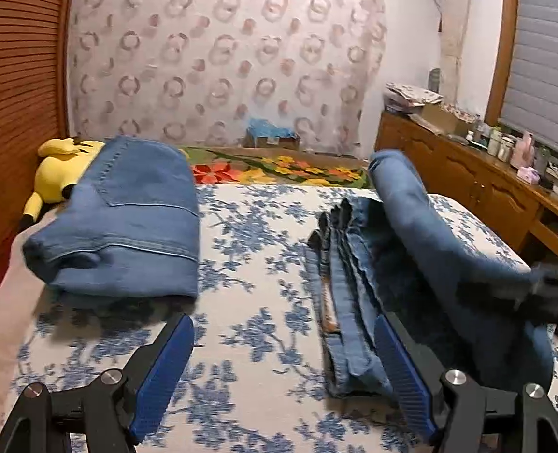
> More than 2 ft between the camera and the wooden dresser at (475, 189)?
yep
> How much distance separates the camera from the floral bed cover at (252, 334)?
approx. 0.7 ft
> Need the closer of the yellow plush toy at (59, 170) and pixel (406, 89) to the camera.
the yellow plush toy at (59, 170)
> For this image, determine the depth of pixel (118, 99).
approx. 5.5 ft
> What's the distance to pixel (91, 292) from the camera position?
approx. 0.6 ft
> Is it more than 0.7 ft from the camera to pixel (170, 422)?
nope
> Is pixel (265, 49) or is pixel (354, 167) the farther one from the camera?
pixel (265, 49)
